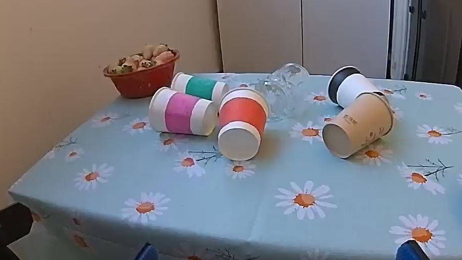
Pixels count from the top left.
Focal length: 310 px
> Before I do anything, I need to know how wide the orange-banded paper cup at [243, 109] is. (in meters)
0.060
> What's the camera depth reading for the orange-banded paper cup at [243, 109], in meters?
0.413
> is the tan paper cup at [367, 119] thinner than 0.1m across
Yes.
